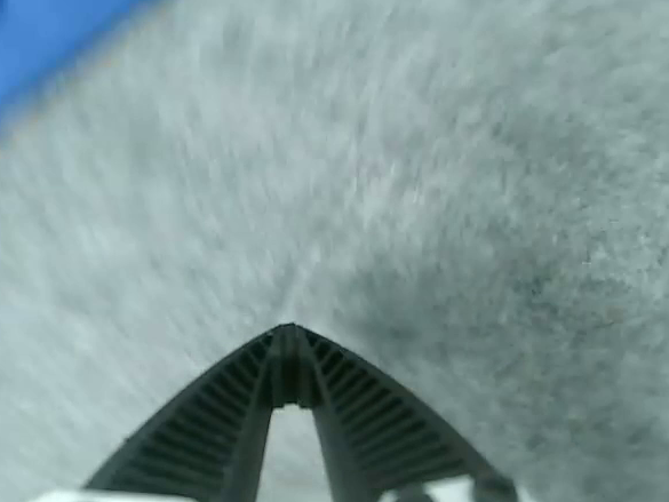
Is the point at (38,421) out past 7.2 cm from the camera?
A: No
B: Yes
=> B
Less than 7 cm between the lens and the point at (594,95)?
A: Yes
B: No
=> B
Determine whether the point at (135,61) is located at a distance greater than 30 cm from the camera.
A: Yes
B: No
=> B
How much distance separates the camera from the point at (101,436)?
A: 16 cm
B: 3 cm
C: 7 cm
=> A
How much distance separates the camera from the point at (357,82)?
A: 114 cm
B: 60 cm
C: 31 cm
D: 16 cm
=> D
